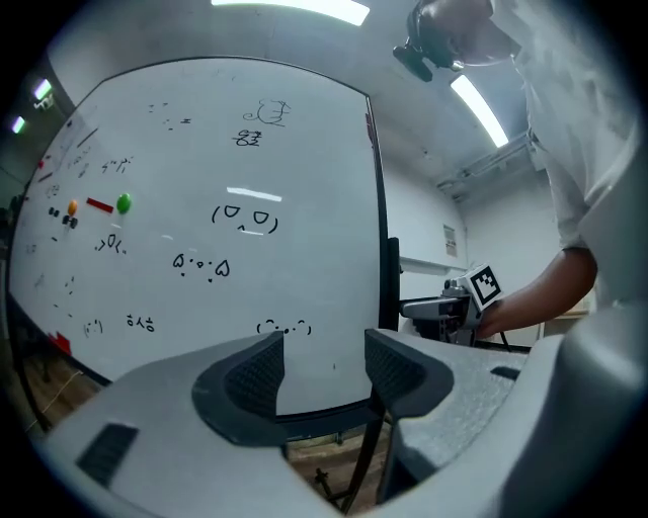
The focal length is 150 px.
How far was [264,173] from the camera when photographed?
23.7cm

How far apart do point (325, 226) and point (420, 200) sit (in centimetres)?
263.2

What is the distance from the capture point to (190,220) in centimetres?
18.8

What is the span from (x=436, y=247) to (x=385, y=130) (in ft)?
6.343

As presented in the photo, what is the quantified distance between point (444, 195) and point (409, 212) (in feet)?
4.835

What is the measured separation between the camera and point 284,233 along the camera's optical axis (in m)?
0.234

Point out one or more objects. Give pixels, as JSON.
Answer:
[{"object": "red bar", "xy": [99, 205]}, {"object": "green magnet", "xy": [124, 203]}]

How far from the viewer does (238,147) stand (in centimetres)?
22.7

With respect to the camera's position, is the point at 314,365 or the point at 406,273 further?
the point at 406,273

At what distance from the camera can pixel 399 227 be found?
1926 mm

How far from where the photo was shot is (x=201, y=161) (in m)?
0.201

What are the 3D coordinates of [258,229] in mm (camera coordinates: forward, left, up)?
(222, 103, 44)

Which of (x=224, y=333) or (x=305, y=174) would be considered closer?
(x=224, y=333)

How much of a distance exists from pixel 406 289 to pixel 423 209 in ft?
4.402

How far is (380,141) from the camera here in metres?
1.839

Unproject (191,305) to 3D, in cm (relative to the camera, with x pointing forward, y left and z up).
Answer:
(17.3, 19.2, -6.9)

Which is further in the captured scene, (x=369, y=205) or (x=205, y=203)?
(x=369, y=205)

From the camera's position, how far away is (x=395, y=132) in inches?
64.76
